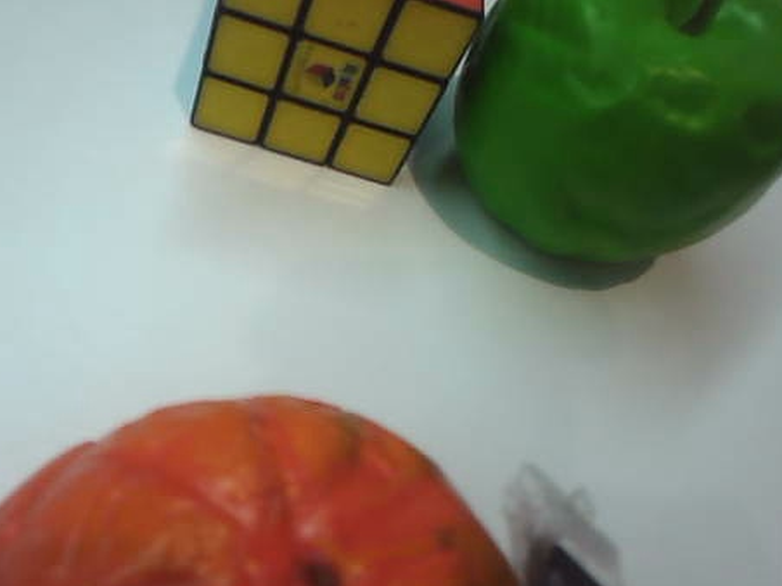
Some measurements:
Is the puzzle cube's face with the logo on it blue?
No, that face is yellow.

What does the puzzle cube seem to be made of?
Plastic

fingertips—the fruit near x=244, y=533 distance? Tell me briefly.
Around 1.0 centimeters to the fruit near x=244, y=533.

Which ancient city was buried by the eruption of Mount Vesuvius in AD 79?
The Roman city of Pompeii was buried by that eruption.

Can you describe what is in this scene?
A puzzle cube with a yellow face sits beside a glossy green fruit-like object on a pale, smooth surface. A rounded orange-red object with grooves, like a pumpkin, is in the lower left. A small, blurry clear item with a dark part is near the bottom edge.

